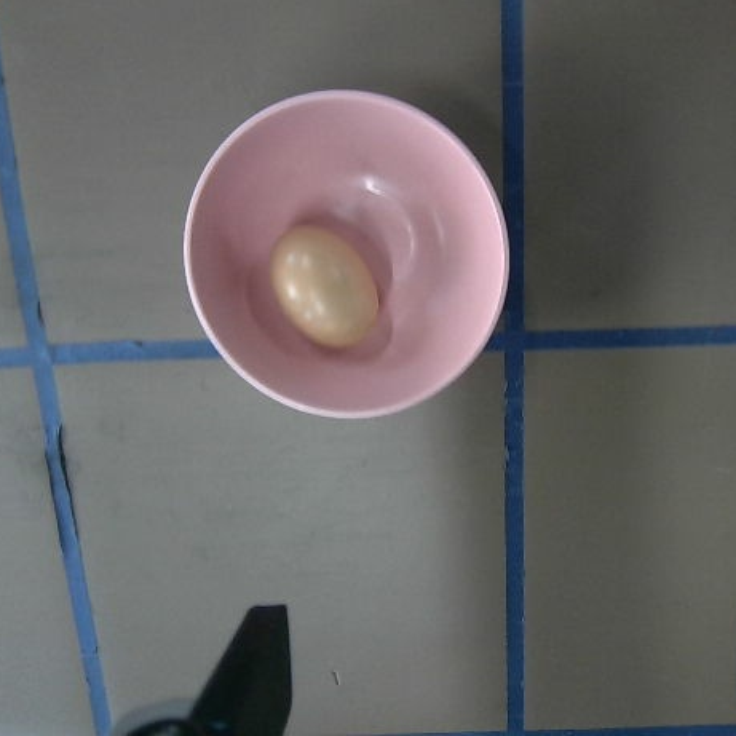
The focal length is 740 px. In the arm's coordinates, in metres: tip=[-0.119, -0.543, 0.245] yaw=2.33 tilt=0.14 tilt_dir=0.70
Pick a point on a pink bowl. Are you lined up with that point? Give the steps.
Pink bowl: at (358, 162)
Where the gripper would land: (480, 364)
Offset right in the image ~ -0.054 m
Offset up in the image ~ 0.100 m
Image right, in the arm's axes = (cos(yaw), sin(yaw)) = (cos(2.33), sin(2.33)) = (-0.688, 0.725)
Image up, in the arm's axes = (-sin(yaw), cos(yaw)) = (-0.725, -0.688)
Move = offset right * image right + offset up * image up = -0.054 * (-0.688, 0.725) + 0.100 * (-0.725, -0.688) = (-0.035, -0.108) m
Goal = tip + move = (-0.119, -0.543) + (-0.035, -0.108) = (-0.154, -0.651) m
Distance to move = sqrt((-0.035)**2 + (-0.108)**2) = 0.114 m
Lined up (within 0.02 m)? 0.114 >= 0.02, so no
